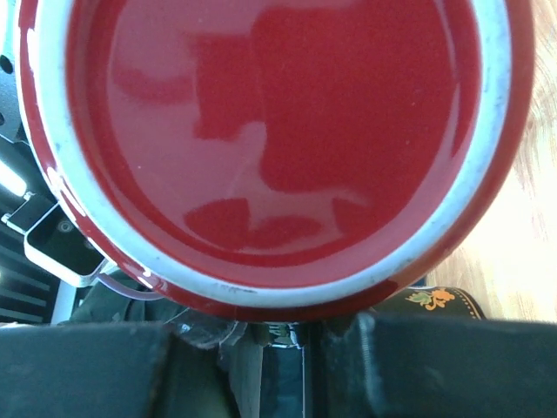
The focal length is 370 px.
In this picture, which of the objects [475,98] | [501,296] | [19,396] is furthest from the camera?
[501,296]

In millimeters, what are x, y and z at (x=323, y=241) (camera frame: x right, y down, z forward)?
(9, 7, 78)

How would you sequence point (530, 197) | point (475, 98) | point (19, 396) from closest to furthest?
point (19, 396)
point (475, 98)
point (530, 197)

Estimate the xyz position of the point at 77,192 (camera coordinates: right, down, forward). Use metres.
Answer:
(-0.040, -0.003, 0.075)

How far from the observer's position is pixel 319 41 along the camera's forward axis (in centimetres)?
7.4

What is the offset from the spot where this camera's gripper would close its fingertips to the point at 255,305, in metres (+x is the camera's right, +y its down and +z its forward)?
(-0.001, 0.002, -0.073)

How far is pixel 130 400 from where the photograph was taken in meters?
0.03

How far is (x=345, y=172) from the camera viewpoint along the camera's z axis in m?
0.08

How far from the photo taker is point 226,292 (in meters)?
0.08

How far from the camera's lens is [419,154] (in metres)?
0.07

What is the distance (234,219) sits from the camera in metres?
0.08

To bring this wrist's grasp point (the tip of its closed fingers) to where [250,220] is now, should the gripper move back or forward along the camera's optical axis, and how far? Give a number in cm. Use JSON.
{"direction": "back", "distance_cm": 7.1}

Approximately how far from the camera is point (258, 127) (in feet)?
0.25

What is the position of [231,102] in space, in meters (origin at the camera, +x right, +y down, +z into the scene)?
(-0.010, -0.022, 0.076)

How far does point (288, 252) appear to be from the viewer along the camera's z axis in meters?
0.08

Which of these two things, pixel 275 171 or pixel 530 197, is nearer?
pixel 275 171

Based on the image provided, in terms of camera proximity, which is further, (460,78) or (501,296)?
(501,296)

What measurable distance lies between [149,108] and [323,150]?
1.45 inches

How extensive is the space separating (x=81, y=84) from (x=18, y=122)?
5.95 inches

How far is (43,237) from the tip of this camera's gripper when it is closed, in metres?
0.14

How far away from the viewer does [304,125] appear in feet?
0.25

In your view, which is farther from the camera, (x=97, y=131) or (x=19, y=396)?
(x=97, y=131)

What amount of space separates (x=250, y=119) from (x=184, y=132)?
0.045 feet

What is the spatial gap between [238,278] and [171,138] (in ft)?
0.10

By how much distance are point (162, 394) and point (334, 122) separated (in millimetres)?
58

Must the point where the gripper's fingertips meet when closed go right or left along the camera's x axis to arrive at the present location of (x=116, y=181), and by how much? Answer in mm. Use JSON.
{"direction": "left", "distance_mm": 30}
